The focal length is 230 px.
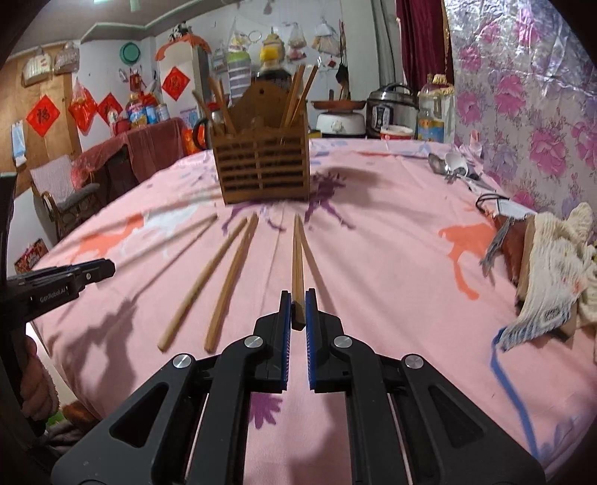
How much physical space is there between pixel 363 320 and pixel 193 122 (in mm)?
2705

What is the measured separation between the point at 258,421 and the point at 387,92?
1106 millimetres

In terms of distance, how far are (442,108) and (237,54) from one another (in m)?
2.095

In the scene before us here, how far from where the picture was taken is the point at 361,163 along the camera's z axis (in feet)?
1.611

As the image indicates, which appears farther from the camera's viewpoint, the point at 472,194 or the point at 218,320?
the point at 472,194

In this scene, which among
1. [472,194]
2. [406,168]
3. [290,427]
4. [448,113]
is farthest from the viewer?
[448,113]

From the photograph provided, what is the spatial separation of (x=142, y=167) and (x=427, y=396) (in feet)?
6.667

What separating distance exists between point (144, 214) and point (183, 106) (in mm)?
2456

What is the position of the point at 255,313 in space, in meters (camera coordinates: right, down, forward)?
(-0.035, 0.060, 0.175)

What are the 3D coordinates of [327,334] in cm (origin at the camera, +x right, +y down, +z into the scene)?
(1.1, 3.8, 8.6)

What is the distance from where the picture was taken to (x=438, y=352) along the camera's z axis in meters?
0.122

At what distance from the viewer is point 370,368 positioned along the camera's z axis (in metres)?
0.064

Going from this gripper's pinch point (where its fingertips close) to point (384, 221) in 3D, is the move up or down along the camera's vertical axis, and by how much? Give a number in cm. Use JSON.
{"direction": "up", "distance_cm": 5.8}

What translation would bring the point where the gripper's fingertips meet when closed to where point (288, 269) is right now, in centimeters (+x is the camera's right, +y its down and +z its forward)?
(-1.1, -0.7, 8.7)

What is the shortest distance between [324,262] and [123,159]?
1.970 m

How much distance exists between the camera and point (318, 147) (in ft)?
2.062

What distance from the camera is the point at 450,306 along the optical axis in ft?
0.501

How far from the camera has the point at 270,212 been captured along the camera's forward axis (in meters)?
0.321

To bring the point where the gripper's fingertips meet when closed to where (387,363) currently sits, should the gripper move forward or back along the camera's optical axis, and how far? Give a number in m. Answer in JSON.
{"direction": "back", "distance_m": 0.058}

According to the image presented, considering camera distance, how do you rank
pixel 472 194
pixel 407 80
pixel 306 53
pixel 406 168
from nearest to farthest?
pixel 472 194 → pixel 406 168 → pixel 407 80 → pixel 306 53

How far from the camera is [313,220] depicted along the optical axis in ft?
0.949

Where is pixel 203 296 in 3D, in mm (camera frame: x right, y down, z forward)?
(-89, 53, 196)

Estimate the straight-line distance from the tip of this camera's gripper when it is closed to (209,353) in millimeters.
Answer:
83

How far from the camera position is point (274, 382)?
0.064m

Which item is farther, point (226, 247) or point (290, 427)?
point (226, 247)

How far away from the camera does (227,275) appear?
0.219 metres

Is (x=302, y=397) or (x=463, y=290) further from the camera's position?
(x=463, y=290)
